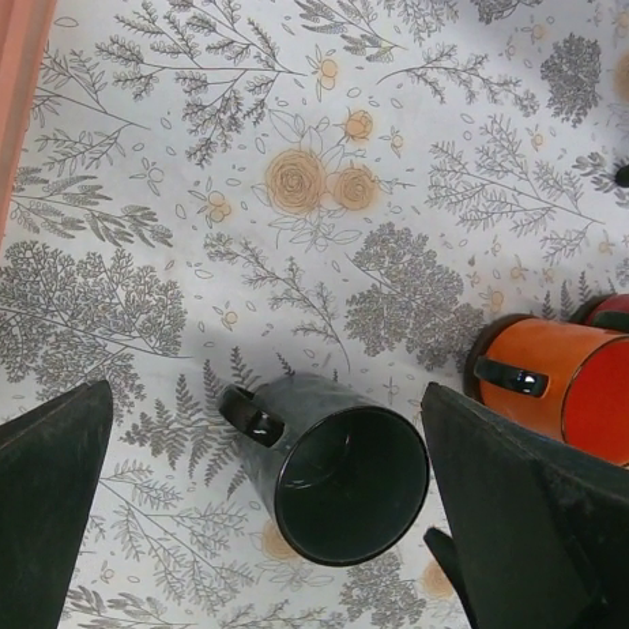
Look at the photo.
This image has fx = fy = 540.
**Question:** For the longest reach from an image edge to the orange cup, should the arm enter from the left or right edge? Format: JSON
**Answer:** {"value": "left"}

**Question:** To set a sponge in the same half of the image as the orange cup, should the robot put it in the left or right half? Format: JSON
**Answer:** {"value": "right"}

